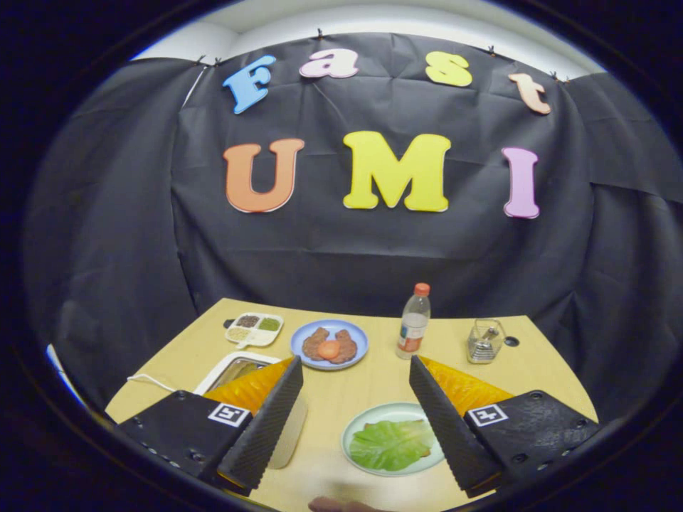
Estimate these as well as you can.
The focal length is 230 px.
how far away is the wooden table at pixel <354, 388> from the camera in this shot
I need it in millimetres. Answer in JSON.
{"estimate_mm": 417}
What distance separates the pale green plate at pixel <354, 426> from the blue plate at pixel <356, 334>, in millimetres? Answer in JSON.
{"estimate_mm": 313}
In terms of depth, which comes first from the camera: the white toaster at pixel <232, 370> or the small divided seasoning tray at pixel <254, 328>? Answer in JSON.
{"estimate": "white toaster"}
Checking: how far is the blue plate at pixel <356, 334> from my camera right now, in millimetres? Answer in JSON.
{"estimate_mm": 591}
Checking: how far is the spot at <387, 323> from my camera right now, in millimetres? Answer in JSON.
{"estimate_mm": 681}
